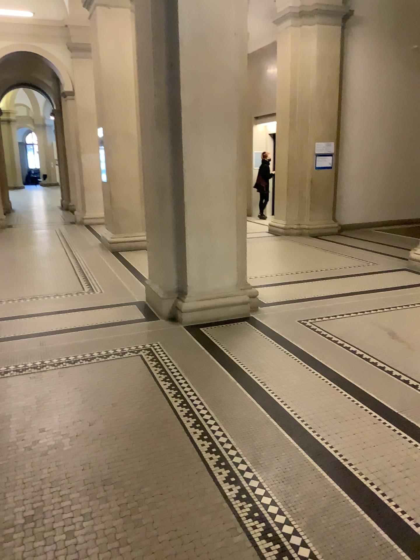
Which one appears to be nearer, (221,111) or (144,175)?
(221,111)

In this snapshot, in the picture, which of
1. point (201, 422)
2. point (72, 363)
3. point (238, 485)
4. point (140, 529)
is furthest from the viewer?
point (72, 363)

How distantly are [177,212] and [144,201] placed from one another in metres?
0.50

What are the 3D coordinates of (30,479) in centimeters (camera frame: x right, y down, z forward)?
(-86, 99, 224)

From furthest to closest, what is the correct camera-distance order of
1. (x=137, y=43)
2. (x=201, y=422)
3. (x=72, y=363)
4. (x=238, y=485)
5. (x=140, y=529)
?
(x=137, y=43) → (x=72, y=363) → (x=201, y=422) → (x=238, y=485) → (x=140, y=529)

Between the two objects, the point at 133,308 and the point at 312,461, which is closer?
the point at 312,461

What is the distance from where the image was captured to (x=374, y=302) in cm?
486

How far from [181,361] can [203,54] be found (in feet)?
8.50

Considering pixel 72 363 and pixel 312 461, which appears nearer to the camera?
pixel 312 461

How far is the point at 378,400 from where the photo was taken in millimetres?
2906

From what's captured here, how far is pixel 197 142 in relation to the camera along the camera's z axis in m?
4.14

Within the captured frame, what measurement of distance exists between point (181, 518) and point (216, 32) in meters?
3.71

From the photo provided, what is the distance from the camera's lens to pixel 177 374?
11.0 feet

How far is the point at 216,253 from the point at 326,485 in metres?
2.60

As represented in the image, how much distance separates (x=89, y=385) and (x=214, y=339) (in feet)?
3.97

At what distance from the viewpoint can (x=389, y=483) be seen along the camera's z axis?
7.06 feet

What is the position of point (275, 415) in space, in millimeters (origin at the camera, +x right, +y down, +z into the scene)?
(397, 845, 2773)

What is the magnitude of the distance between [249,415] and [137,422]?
661 mm

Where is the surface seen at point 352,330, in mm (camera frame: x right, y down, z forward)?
(1269, 501, 4125)

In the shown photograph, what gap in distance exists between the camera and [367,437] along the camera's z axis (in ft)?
8.28

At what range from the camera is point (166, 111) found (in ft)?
13.8

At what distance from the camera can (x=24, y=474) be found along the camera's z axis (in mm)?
2271

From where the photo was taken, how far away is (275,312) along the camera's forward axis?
4656mm
